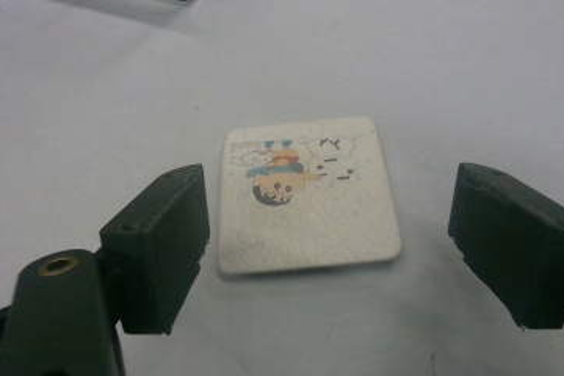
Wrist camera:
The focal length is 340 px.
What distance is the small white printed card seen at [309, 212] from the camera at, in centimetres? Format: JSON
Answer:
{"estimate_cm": 11.2}
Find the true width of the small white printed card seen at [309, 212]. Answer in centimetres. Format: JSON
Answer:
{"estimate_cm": 5.7}
